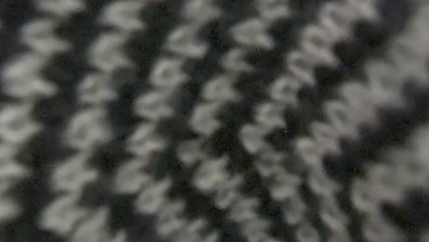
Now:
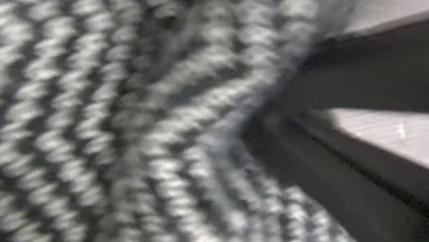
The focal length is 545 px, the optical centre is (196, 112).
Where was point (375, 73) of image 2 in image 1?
moved
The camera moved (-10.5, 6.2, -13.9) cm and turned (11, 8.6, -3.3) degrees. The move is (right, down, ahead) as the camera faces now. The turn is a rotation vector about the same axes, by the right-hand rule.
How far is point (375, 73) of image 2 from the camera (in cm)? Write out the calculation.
Same point in image 1: it moved, so can't triangulate
Depth by eye: about 10.1 cm
